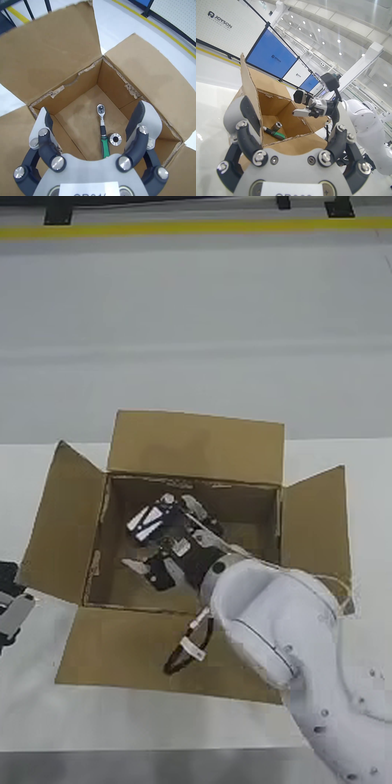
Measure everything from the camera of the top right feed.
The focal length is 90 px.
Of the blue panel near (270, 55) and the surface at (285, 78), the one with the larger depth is the surface at (285, 78).
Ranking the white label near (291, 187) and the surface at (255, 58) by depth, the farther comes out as the surface at (255, 58).
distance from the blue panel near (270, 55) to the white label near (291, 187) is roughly 2.80 meters
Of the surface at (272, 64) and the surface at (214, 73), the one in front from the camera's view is the surface at (214, 73).
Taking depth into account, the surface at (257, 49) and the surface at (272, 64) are 0.65 meters apart.
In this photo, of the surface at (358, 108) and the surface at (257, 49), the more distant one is the surface at (257, 49).
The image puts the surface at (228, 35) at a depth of 1.64 meters.
